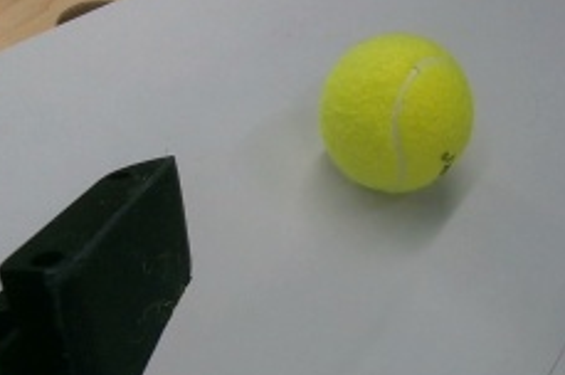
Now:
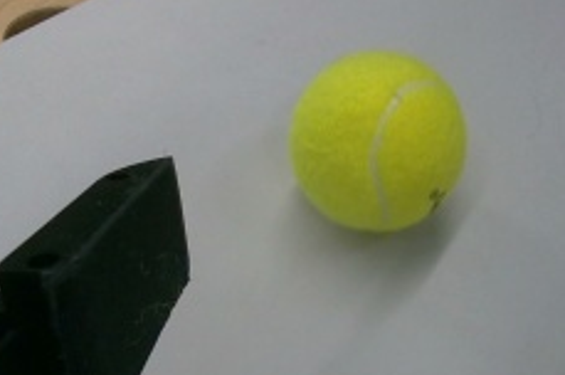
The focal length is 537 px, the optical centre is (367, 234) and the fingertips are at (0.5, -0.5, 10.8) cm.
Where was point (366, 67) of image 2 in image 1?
[389, 44]
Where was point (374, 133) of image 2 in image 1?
[396, 98]
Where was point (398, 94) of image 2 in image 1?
[417, 67]
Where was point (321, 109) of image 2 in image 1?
[350, 79]
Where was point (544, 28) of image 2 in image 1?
[543, 34]
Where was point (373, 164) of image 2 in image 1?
[394, 124]
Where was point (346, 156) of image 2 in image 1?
[371, 117]
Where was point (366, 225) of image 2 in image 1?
[384, 185]
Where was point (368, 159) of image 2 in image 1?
[390, 120]
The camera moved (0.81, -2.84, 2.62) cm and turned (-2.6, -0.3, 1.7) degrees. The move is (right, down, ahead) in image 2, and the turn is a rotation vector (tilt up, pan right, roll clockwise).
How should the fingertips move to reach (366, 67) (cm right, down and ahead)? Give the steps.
In image 1: (389, 44)
Lens distortion: small
With the camera's turn undone = (389, 44) rotated by (2.6, 0.3, -1.7) degrees = (386, 15)
Disparity in y = 15 − 67 = -52 px
Pixels from centre = 15 − 234 = -219 px
Depth = (focal length × move down − pixels from centre × move ahead) ÷ disparity = (537 × (-2.84) − (-219) × 2.62) ÷ (-52) = (-1525.08 − (-573.78)) ÷ (-52) = -951.3 ÷ (-52) = 18.3 cm
Right of the camera = (x − centre x) × depth ÷ focal length = (366 − 367) × 18.3 ÷ 537 = 0.0 cm
Down from the camera = (y − centre y) × depth ÷ focal length = (67 − 234) × 18.3 ÷ 537 = -5.7 cm
From the fingertips = (right, down, depth) − fingertips = (0.0, -5.7, 18.3) − (0.5, -0.5, 10.8) = (-0.5, -5.2, 7.5) cm
Between the fingers? no
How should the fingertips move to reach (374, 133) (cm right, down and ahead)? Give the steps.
In image 1: (396, 98)
Lens distortion: small
With the camera's turn undone = (396, 98) rotated by (2.6, 0.3, -1.7) degrees = (395, 71)
Disparity in y = 71 − 133 = -62 px
Pixels from centre = 71 − 234 = -163 px
Depth = (focal length × move down − pixels from centre × move ahead) ÷ disparity = (537 × (-2.84) − (-163) × 2.62) ÷ (-62) = (-1525.08 − (-427.06)) ÷ (-62) = -1098.02 ÷ (-62) = 17.7 cm
Right of the camera = (x − centre x) × depth ÷ focal length = (374 − 367) × 17.7 ÷ 537 = 0.2 cm
Down from the camera = (y − centre y) × depth ÷ focal length = (133 − 234) × 17.7 ÷ 537 = -3.3 cm
From the fingertips = (right, down, depth) − fingertips = (0.2, -3.3, 17.7) − (0.5, -0.5, 10.8) = (-0.3, -2.8, 6.9) cm
Between the fingers? no
